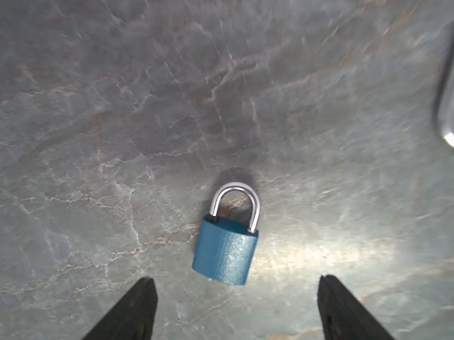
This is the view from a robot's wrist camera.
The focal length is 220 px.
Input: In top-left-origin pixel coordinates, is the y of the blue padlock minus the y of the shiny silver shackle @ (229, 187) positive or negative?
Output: Positive
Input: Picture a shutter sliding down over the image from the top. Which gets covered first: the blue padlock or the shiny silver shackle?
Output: The shiny silver shackle
